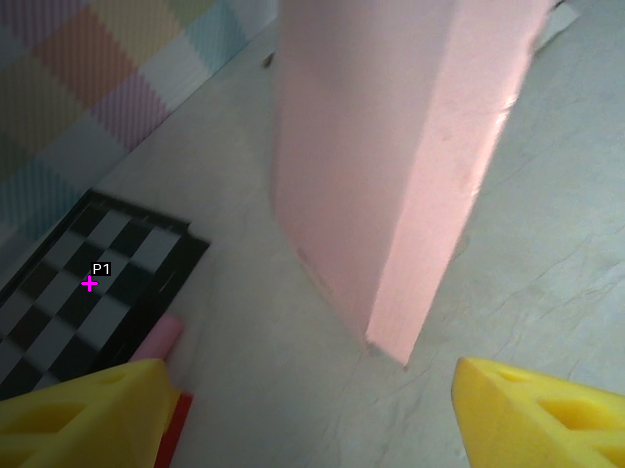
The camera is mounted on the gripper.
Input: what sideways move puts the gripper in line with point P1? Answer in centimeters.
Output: left: 21.6 centimeters
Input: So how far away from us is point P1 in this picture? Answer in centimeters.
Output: roughly 37.8 centimeters
